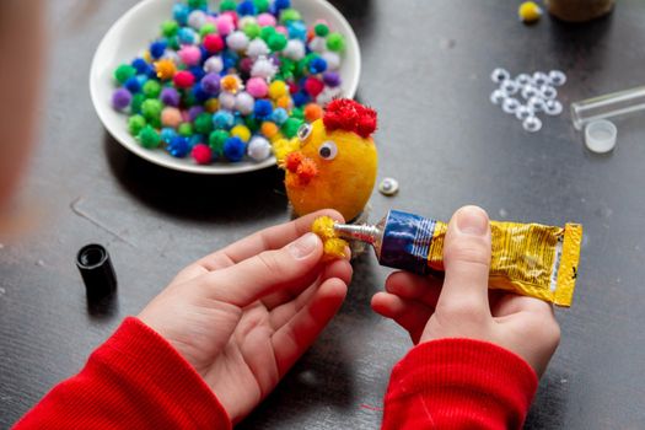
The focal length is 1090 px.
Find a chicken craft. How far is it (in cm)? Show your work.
Pixel: (331, 160)
Edges: (305, 214), (356, 102)
Size in the image = √((356 - 305)² + (214 - 102)²) = 123 px
Physical size ≈ 5.9 cm
Depth = focal length · physical size / size in the image = 1090 · 5.9 / 123 = 52.3 cm
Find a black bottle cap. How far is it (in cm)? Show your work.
Pixel: (96, 270)
Edges: (87, 245), (103, 296)
Size in the image = √((103 - 87)² + (296 - 245)²) = 53 px
Physical size ≈ 2.8 cm
Depth = focal length · physical size / size in the image = 1090 · 2.8 / 53 = 57.6 cm
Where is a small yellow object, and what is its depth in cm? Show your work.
Pixel: (329, 238)
Edges: (317, 218), (339, 257)
Size in the image = √((339 - 317)² + (257 - 218)²) = 45 px
Physical size ≈ 2.1 cm
Depth = focal length · physical size / size in the image = 1090 · 2.1 / 45 = 50.9 cm
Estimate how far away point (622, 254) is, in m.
0.568
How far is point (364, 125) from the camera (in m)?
0.527
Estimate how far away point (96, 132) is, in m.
0.639
